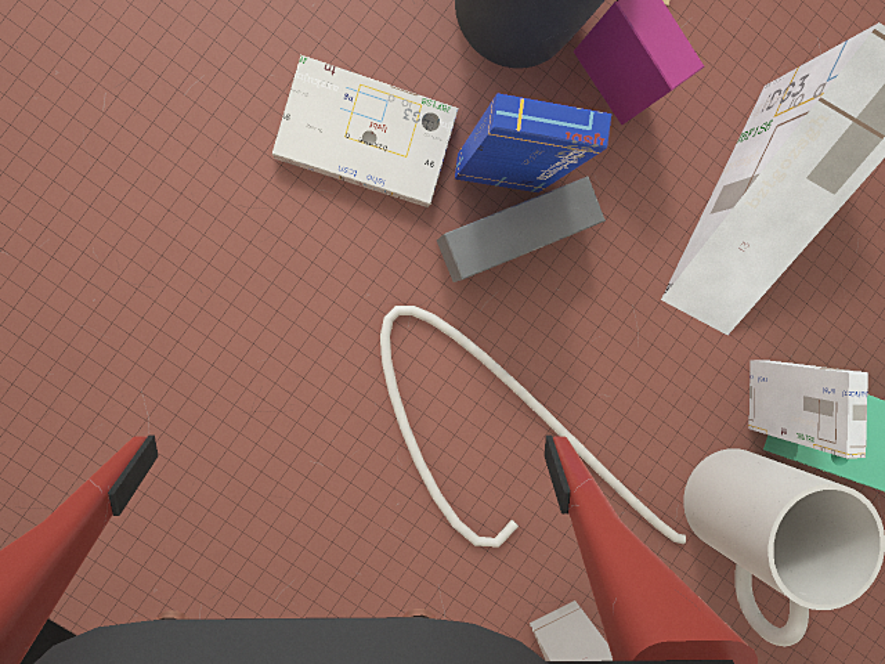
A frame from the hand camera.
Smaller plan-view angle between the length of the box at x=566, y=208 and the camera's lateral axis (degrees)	22 deg
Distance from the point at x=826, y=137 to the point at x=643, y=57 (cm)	11.6 centimeters
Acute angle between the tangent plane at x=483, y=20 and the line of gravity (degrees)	2 deg
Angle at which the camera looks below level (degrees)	82 deg
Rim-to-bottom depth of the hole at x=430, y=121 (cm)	1.0 centimeters
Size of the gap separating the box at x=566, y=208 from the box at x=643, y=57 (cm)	5.4 centimeters
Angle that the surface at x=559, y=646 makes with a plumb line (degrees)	0 deg
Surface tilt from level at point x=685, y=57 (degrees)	0 deg
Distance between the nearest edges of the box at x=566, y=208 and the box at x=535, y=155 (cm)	0.4 centimeters
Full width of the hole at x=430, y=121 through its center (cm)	1.1 centimeters
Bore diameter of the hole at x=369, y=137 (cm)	0.9 centimeters
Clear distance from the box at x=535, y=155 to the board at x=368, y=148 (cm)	0.8 centimeters
